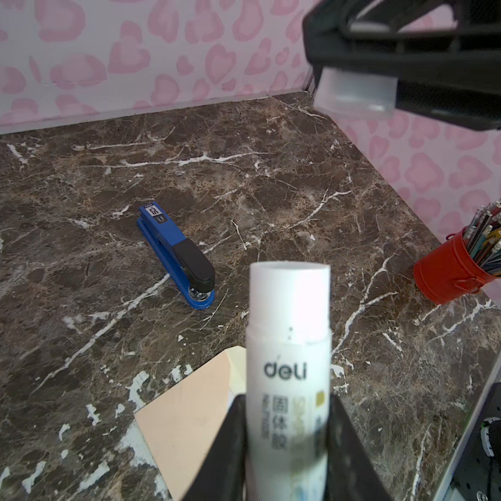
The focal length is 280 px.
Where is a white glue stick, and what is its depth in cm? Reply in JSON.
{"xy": [288, 335], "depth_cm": 7.0}
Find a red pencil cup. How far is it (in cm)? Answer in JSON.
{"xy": [447, 274], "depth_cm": 48.4}
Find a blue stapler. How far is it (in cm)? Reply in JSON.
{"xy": [191, 270], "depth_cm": 32.7}
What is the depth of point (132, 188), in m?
0.422
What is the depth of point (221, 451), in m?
0.063
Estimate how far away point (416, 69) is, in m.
0.087
